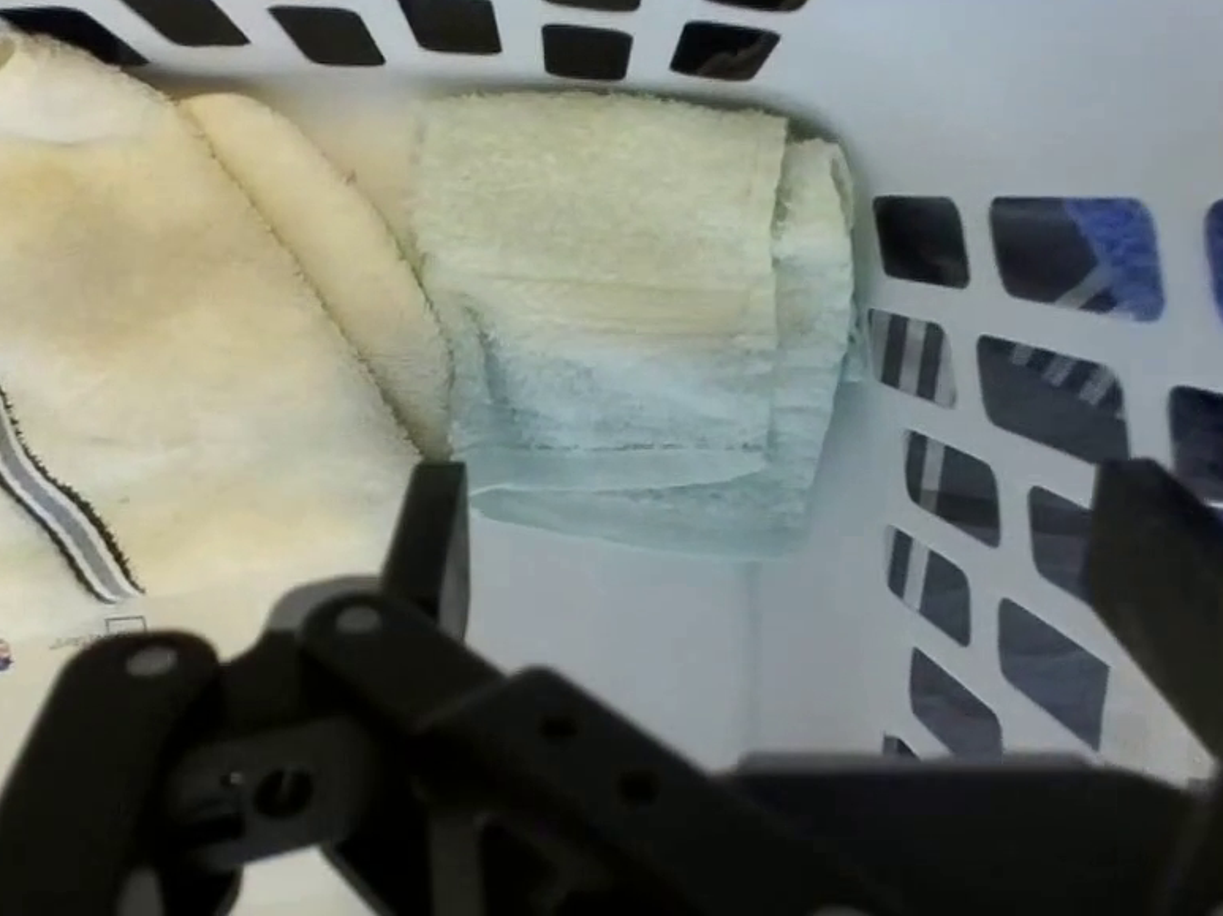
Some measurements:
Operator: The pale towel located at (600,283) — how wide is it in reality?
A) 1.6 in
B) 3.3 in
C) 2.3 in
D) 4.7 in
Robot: D) 4.7 in
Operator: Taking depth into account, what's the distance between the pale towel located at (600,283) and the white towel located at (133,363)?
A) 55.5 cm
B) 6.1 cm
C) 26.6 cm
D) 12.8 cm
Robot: D) 12.8 cm
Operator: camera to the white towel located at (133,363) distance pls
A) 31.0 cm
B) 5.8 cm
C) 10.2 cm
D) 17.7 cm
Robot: A) 31.0 cm
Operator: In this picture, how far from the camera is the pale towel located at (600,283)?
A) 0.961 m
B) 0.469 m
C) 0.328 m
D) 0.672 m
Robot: C) 0.328 m
